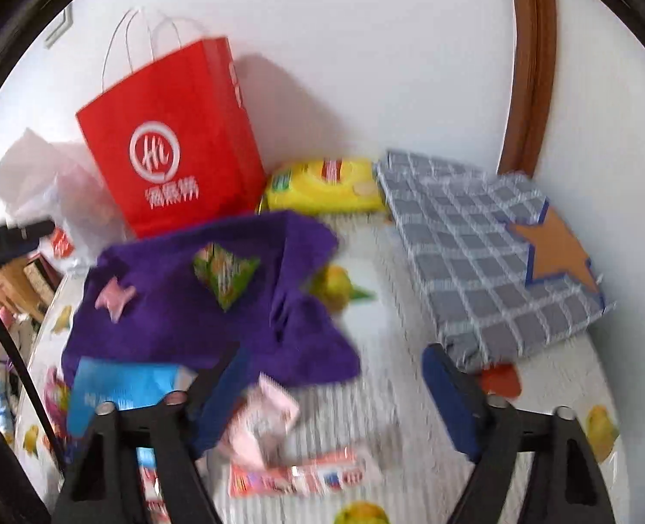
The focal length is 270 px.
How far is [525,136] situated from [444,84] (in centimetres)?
17.8

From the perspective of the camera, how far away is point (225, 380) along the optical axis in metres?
0.08

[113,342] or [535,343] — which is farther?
[113,342]

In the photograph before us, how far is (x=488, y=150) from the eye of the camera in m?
0.41

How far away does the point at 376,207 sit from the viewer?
35.4 cm

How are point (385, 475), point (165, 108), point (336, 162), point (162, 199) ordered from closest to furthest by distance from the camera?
1. point (385, 475)
2. point (165, 108)
3. point (162, 199)
4. point (336, 162)

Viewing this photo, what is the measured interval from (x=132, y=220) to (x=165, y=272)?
0.12 metres

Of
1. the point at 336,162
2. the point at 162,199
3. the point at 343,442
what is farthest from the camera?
the point at 336,162

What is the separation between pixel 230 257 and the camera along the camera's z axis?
0.931 feet

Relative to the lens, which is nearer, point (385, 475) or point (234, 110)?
point (385, 475)

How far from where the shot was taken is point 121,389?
0.510 ft

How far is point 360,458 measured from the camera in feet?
0.46

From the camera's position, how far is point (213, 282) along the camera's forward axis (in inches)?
10.59

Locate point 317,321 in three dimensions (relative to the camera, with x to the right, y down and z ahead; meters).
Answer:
(-0.005, 0.051, 0.228)

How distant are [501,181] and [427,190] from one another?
14.5 centimetres

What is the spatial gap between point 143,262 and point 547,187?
0.69m

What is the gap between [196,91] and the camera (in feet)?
0.74

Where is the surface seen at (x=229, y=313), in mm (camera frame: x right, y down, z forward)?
(-100, 54, 270)

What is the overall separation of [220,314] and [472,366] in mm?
252

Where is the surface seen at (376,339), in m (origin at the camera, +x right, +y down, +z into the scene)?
(0.049, 0.070, 0.232)

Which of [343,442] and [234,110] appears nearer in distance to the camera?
[343,442]

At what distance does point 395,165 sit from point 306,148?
0.15m

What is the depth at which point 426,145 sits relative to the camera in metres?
0.41
